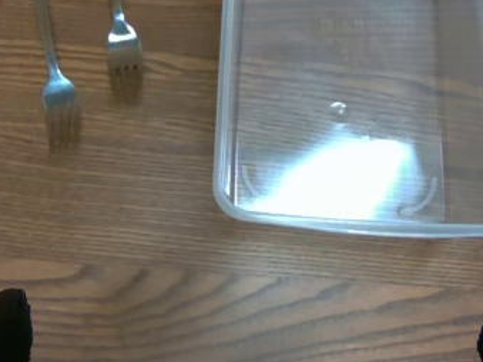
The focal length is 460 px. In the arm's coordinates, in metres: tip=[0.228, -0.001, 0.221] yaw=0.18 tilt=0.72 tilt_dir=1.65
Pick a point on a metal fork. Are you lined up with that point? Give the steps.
Metal fork: pixel (61, 106)
Spot straight below the gripper: (224, 284)
Gap right in the image ≈ -0.122 m
Gap up in the image ≈ 0.124 m
Image right, in the arm's axes = (cos(yaw), sin(yaw)) = (cos(0.18), sin(0.18)) = (0.984, 0.179)
Image up, in the arm's axes = (-sin(yaw), cos(yaw)) = (-0.179, 0.984)
Move = gap right * image right + gap up * image up = -0.122 * (0.984, 0.179) + 0.124 * (-0.179, 0.984) = (-0.142, 0.100) m
Goal = tip + move = (0.228, -0.001) + (-0.142, 0.100) = (0.086, 0.099) m
Distance to move = sqrt((-0.142)^2 + 0.100^2) = 0.174 m
Lined up (within 0.02 m)? 0.174 >= 0.02, so no
